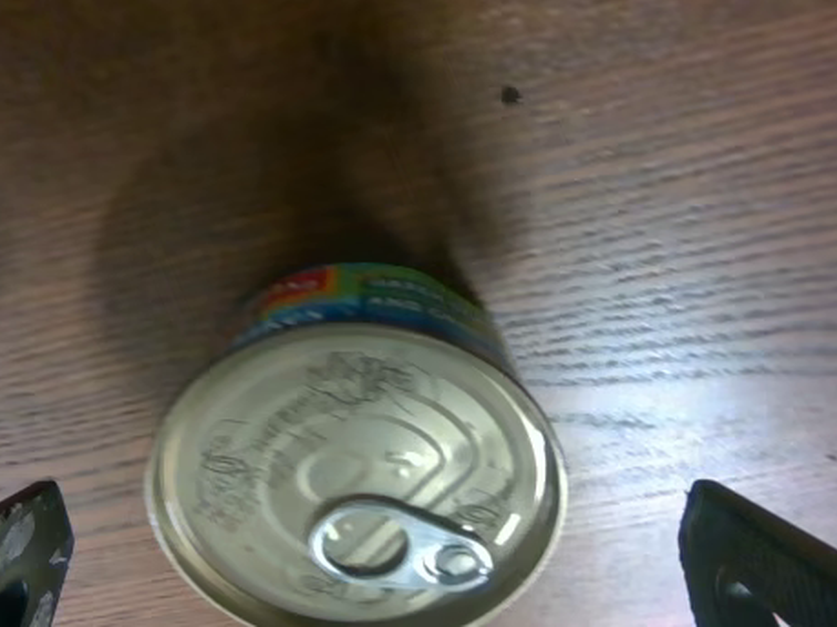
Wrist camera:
[request] What's the sideways correction so the jaws line up with the can at (358,480)? Use millimetres. Count right as positive.
[reply] -4
[request] how far away is the can at (358,480) from the camera in this shot
Use millimetres.
[reply] 107
